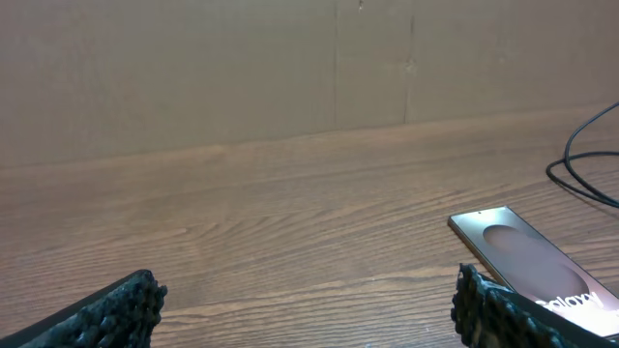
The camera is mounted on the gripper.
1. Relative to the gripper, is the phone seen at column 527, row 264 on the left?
no
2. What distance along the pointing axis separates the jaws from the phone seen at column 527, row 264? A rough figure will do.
0.17 m
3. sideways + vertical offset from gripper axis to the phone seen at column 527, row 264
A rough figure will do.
right by 0.21 m, down by 0.14 m
